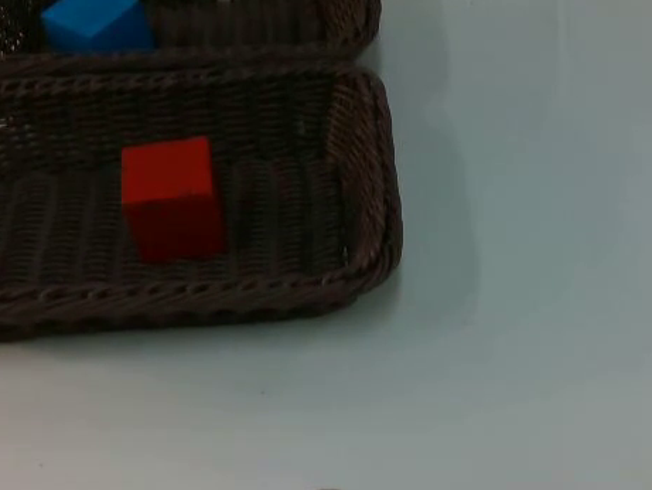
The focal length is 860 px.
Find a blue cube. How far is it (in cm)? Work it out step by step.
Position in the image: (99, 19)
Opposite edges: (43, 18), (144, 13)
Apparent span = sqrt((144 - 43)**2 + (18 - 13)**2) = 101 px
Real span ~ 6.6 cm
Distance from the camera = focal length * real span / apparent span = 860 * 6.6 / 101 = 56.2 cm
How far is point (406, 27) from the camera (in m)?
0.682
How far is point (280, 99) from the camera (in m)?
0.549
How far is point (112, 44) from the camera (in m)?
0.582
